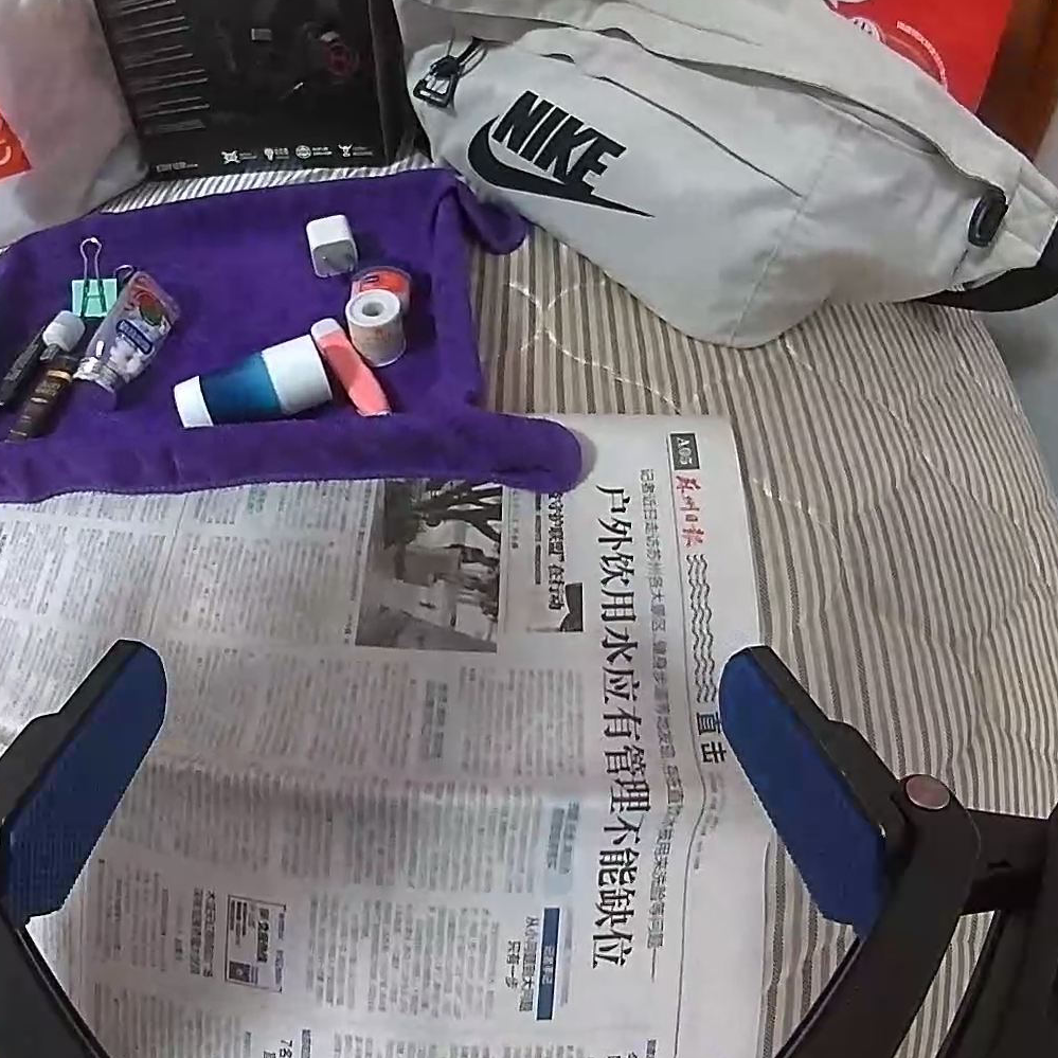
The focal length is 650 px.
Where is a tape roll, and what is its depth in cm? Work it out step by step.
Location: (374, 311)
Opposite edges: (370, 290), (383, 365)
Apparent size = sqrt((383 - 370)^2 + (365 - 290)^2) = 76 px
Real size: about 4.1 cm
Distance from the camera = focal length * real size / apparent size = 650 * 4.1 / 76 = 35.1 cm
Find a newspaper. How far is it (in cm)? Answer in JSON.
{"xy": [432, 846], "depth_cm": 21.1}
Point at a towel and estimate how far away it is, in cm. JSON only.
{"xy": [232, 258], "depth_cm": 41.0}
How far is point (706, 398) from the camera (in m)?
0.333
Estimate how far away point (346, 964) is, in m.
0.189
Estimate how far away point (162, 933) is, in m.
0.190
